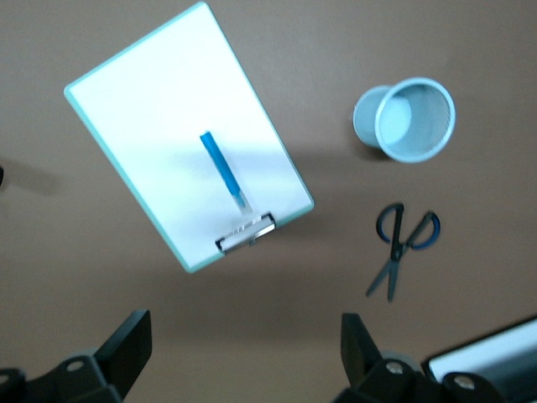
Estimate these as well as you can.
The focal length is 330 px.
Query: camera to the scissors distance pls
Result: roughly 49.9 cm
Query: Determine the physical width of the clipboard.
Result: roughly 22.2 cm
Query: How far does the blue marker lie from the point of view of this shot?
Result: roughly 43.5 cm
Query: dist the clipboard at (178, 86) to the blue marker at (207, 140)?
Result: roughly 8.2 cm
